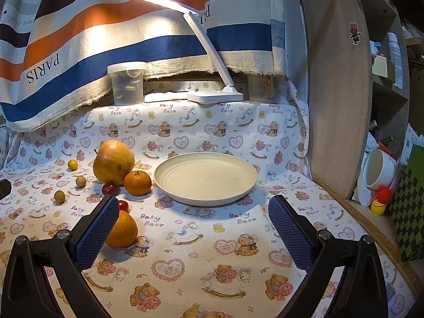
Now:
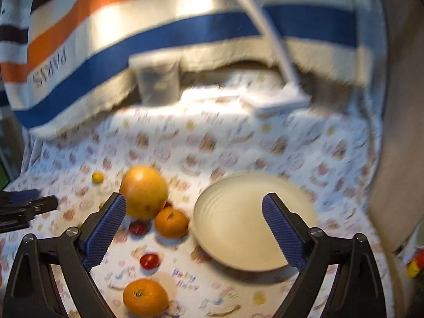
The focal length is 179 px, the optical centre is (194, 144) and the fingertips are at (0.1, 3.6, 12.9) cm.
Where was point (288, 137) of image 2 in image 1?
[226, 121]
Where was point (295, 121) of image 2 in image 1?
[231, 108]
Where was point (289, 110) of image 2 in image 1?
[227, 101]
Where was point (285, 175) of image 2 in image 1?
[229, 153]
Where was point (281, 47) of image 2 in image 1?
[218, 57]
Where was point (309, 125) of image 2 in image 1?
[243, 111]
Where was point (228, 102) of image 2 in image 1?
[179, 100]
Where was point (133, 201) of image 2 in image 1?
[107, 162]
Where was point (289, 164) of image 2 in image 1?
[231, 144]
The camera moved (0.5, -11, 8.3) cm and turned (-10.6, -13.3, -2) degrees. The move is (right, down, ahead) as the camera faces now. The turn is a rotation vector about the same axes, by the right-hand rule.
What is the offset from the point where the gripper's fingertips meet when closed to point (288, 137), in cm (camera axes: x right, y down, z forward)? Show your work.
Match in image 1: (226, 121)
Lens distortion: noticeable, but triangulation still works here
Corrected for the turn = (226, 121) rotated by (10.6, 13.3, 2) degrees = (276, 85)
Disparity in y = 85 − 137 = -52 px
Pixels from centre = 85 − 144 = -59 px
Depth = (focal length × move down − pixels from centre × move ahead) / disparity = (179 × (-11) − (-59) × 8.3) / (-52) = (-1969 − (-489.7)) / (-52) = -1479.3 / (-52) = 28.4 cm
Right of the camera ≈ 16.4 cm
Down from the camera ≈ -1.2 cm
Offset = (right, down, depth) − fingertips = (16.4, -1.2, 28.4) − (0.1, 3.6, 12.9) = (16.3, -4.8, 15.5) cm
Between the fingers? no
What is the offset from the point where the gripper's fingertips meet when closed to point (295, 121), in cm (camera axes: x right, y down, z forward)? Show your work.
Match in image 1: (231, 108)
Lens distortion: noticeable, but triangulation still works here
Corrected for the turn = (231, 108) rotated by (10.6, 13.3, 2) degrees = (283, 69)
Disparity in y = 69 − 121 = -52 px
Pixels from centre = 69 − 144 = -75 px
Depth = (focal length × move down − pixels from centre × move ahead) / disparity = (179 × (-11) − (-75) × 8.3) / (-52) = (-1969 − (-622.5)) / (-52) = -1346.5 / (-52) = 25.9 cm
Right of the camera ≈ 16.6 cm
Down from the camera ≈ -3.7 cm
Offset = (right, down, depth) − fingertips = (16.6, -3.7, 25.9) − (0.1, 3.6, 12.9) = (16.5, -7.3, 13.0) cm
Between the fingers? no
